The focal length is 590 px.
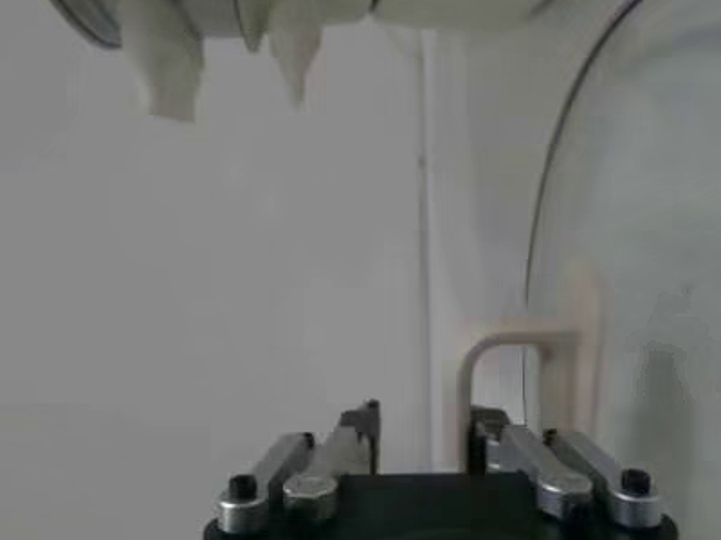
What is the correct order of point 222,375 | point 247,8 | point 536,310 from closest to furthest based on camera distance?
point 247,8 < point 536,310 < point 222,375

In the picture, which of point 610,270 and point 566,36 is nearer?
point 610,270

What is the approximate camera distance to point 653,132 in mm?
214

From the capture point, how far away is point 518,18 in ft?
0.97

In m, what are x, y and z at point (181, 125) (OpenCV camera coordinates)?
(-0.168, -0.136, 0.568)

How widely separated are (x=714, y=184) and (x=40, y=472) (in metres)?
0.68

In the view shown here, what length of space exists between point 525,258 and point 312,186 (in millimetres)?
300

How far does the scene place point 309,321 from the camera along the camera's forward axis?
0.63 m

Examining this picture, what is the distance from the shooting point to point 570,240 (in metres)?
0.28

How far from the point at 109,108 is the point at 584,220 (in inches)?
18.10

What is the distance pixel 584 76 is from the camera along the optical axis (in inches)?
10.26

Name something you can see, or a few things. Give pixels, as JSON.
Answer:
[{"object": "handle", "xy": [586, 357]}]

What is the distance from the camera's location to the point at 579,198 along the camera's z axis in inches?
10.77

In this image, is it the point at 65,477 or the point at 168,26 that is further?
the point at 65,477

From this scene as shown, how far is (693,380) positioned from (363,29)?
0.47m

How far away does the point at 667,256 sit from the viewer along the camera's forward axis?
0.688 feet

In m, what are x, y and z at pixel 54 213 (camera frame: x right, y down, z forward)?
(-0.288, -0.053, 0.573)

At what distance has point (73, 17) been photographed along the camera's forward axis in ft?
0.79
